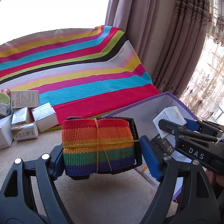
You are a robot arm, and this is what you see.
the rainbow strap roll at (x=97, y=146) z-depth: 8 centimetres
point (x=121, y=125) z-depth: 10 centimetres
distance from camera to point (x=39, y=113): 17 centimetres
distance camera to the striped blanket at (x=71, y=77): 33 centimetres
